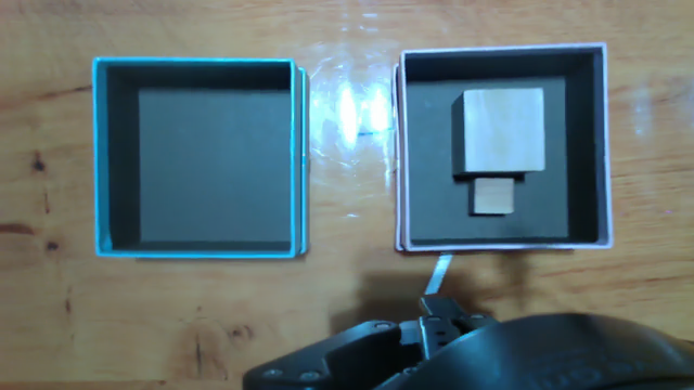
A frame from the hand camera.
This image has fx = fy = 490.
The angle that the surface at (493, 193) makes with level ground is 6 deg.
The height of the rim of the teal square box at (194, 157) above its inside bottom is 7.3 centimetres.
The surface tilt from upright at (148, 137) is 85 deg.
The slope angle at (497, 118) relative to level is 6 deg.
